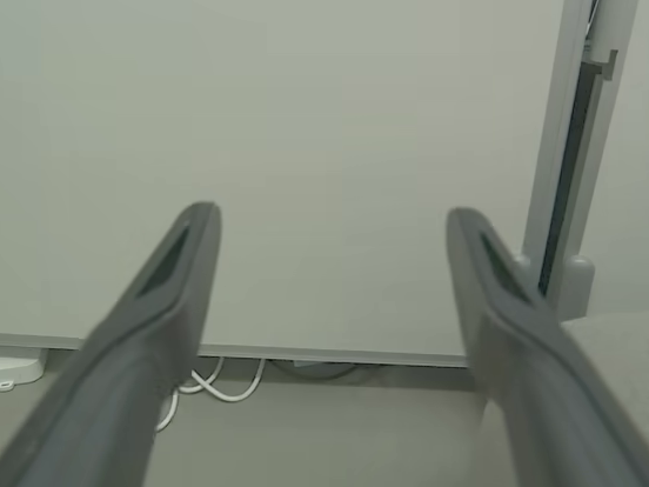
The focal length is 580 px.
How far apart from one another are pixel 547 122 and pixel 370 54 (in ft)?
0.72

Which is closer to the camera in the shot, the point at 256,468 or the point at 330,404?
the point at 256,468

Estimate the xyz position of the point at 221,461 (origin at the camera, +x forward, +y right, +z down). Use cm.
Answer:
(75.5, -13.0, 27.5)

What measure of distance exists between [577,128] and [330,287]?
367 millimetres

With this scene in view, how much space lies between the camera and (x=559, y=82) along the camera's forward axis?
0.63 meters

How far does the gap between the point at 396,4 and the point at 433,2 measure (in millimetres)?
39

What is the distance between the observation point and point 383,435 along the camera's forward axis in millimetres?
794

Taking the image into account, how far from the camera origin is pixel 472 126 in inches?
25.85

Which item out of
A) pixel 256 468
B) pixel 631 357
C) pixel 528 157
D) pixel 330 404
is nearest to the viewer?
pixel 631 357

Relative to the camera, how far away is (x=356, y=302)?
0.78 m

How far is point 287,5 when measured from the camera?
1.983ft

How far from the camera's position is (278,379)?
0.89m

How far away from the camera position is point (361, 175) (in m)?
0.69

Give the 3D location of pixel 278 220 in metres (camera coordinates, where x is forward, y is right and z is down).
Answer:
(0.730, -0.059, -0.030)

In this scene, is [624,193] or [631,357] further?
[624,193]

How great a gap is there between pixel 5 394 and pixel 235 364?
0.33m

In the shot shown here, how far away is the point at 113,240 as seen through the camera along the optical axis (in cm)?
75.9

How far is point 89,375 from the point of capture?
7.2cm

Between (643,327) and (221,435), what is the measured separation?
558mm

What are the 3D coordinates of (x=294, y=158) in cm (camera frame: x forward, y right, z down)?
(68.8, -3.7, -10.3)

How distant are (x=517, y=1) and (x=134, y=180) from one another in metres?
0.49

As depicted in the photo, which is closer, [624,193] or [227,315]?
[624,193]

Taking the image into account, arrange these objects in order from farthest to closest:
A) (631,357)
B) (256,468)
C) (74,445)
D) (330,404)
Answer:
(330,404), (256,468), (631,357), (74,445)
